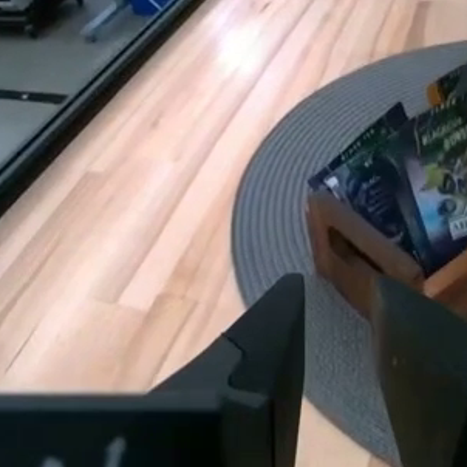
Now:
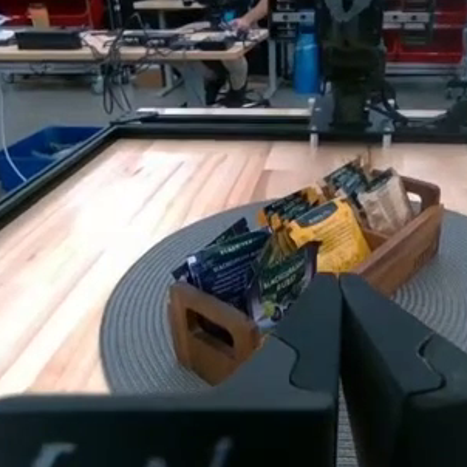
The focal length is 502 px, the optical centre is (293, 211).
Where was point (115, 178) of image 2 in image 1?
[240, 17]
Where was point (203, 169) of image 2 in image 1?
[343, 2]
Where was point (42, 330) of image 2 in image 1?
[170, 220]
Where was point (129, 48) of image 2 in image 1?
out of view
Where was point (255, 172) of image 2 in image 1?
[409, 5]
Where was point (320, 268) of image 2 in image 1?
out of view
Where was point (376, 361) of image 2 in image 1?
on the gripper
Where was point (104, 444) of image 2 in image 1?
on the gripper
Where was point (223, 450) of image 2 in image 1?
on the gripper
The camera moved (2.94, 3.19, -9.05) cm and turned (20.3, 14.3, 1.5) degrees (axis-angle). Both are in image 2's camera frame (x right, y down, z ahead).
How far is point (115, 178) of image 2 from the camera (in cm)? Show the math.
In image 1: (240, 17)
Lens distortion: small
Without the rotation = (240, 17) rotated by (-20.3, -14.3, -1.5) degrees = (112, 202)
Parallax in y = 202 - 178 = 24 px
Pixels from centre = 202 - 211 = -9 px
Depth = (focal length · move down - pixels from centre · move ahead) / parallax = (502 · 3.19 - (-9) · (-9.05)) / 24 = (1601.38 - 81.45) / 24 = 1519.93 / 24 = 63.3 cm
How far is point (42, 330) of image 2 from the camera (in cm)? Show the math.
In image 1: (170, 220)
Lens distortion: small
Without the rotation = (170, 220) rotated by (-20.3, -14.3, -1.5) degrees = (10, 425)
Parallax in y = 425 - 330 = 95 px
Pixels from centre = 425 - 211 = 214 px
Depth = (focal length · move down - pixels from centre · move ahead) / parallax = (502 · 3.19 - 214 · (-9.05)) / 95 = (1601.38 - (-1936.7)) / 95 = 3538.08 / 95 = 37.2 cm
